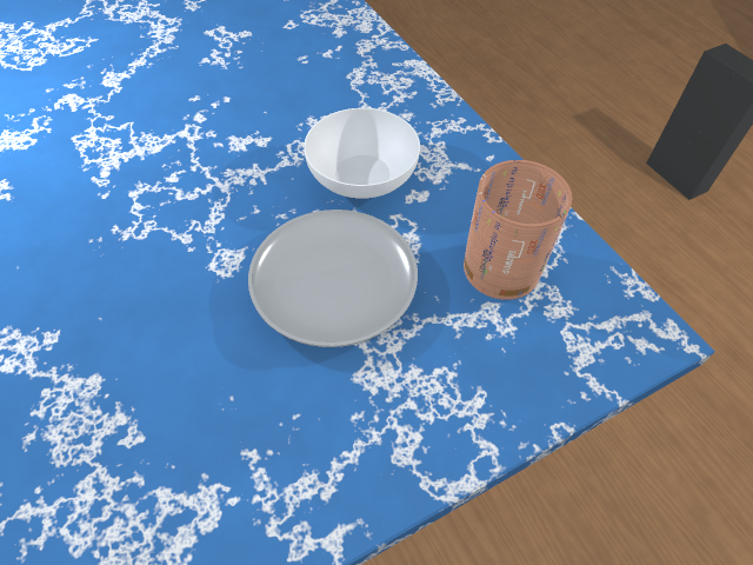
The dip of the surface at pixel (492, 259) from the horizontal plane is 89°.
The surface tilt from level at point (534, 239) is 90°.
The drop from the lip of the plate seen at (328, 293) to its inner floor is 15 millimeters.
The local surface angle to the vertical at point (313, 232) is 70°.
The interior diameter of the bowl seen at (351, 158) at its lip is 124 millimeters.
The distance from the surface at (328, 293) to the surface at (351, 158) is 196 millimeters.
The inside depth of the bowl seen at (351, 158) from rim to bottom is 43 millimeters.
